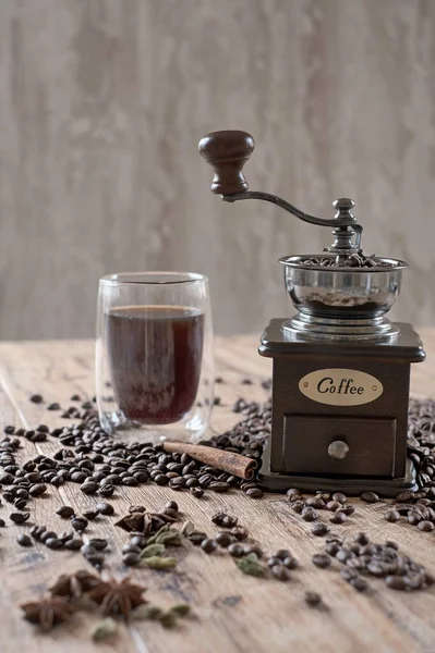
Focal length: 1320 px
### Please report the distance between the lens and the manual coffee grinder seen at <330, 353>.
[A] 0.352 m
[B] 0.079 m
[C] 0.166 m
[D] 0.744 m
D

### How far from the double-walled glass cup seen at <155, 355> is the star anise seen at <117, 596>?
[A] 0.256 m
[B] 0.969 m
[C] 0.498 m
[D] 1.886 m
A

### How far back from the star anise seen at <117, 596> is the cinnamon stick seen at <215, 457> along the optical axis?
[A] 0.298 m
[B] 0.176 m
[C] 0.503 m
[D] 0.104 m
B

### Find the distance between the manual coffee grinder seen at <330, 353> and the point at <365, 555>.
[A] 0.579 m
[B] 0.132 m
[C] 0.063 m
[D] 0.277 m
B

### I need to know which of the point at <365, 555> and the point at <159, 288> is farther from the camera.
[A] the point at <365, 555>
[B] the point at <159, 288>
B

